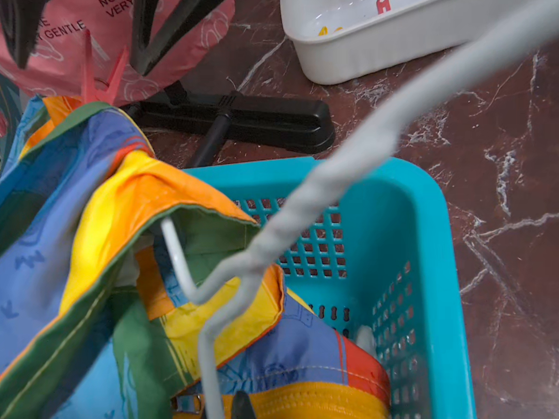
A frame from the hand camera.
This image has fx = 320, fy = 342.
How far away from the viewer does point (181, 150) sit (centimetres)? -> ~40.1 centimetres.
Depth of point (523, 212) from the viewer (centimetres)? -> ~26.3 centimetres.
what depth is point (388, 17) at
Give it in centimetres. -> ~31.8 centimetres.
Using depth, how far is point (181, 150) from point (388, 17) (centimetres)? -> ~25.7 centimetres.
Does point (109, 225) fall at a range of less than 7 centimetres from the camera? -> No.
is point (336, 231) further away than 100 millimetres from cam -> Yes.
